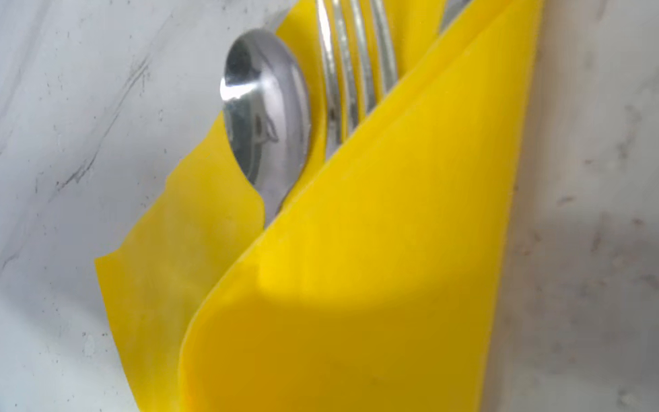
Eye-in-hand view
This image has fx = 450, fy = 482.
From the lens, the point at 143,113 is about 8.0 inches away.
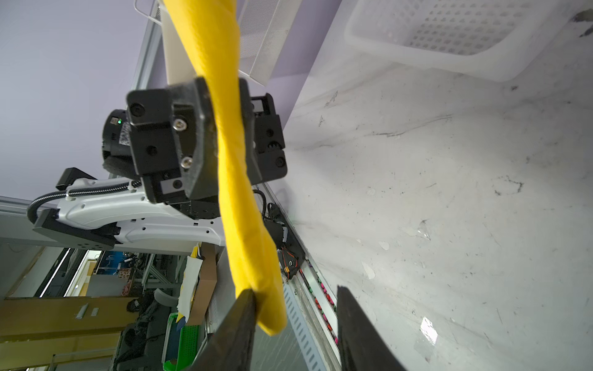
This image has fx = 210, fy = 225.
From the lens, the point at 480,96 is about 10.4 inches away.
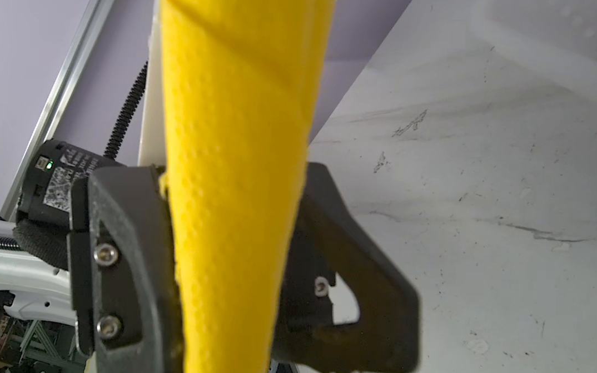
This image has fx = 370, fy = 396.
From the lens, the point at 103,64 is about 21.3 inches away.
